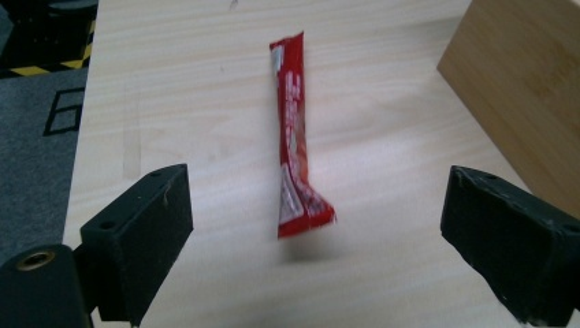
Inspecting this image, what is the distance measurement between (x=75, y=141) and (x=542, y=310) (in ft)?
3.773

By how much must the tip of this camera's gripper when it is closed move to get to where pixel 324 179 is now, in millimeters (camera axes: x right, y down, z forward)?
(9, 1, 47)

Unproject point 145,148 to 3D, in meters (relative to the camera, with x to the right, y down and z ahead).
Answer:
(-0.084, -0.009, 0.172)

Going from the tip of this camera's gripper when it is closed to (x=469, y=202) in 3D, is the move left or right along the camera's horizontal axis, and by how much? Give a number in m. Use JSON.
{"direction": "right", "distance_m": 0.040}

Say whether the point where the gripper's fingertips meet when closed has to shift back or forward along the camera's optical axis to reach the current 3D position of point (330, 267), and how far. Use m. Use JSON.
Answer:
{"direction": "forward", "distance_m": 0.023}

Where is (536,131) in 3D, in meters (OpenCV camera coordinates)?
(0.123, -0.016, 0.146)

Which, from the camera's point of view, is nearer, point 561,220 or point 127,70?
point 561,220

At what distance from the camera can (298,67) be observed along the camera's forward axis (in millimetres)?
193

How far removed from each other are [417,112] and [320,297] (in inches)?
4.94

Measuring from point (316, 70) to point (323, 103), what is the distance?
1.23 inches

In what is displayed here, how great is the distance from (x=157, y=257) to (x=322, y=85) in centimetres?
15.5

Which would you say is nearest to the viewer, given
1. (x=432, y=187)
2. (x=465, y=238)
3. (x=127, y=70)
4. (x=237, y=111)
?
(x=465, y=238)

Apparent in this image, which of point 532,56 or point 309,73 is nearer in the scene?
point 532,56

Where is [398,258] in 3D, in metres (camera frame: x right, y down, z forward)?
(0.051, 0.044, 0.138)

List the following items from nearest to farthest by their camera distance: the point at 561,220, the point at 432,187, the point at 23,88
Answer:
the point at 561,220 < the point at 432,187 < the point at 23,88

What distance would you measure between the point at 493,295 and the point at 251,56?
199 millimetres

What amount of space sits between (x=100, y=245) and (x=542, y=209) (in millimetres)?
97

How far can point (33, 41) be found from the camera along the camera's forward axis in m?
1.154

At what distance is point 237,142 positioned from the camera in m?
0.174

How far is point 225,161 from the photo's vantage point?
167 millimetres

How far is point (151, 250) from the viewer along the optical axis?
0.072 metres

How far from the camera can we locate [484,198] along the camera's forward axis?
0.252 feet

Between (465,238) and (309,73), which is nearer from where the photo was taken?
(465,238)

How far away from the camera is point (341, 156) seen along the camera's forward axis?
168 millimetres

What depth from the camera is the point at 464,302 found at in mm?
128

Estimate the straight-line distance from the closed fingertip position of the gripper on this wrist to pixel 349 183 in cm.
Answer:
5.1

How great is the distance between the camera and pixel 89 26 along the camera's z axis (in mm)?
1208
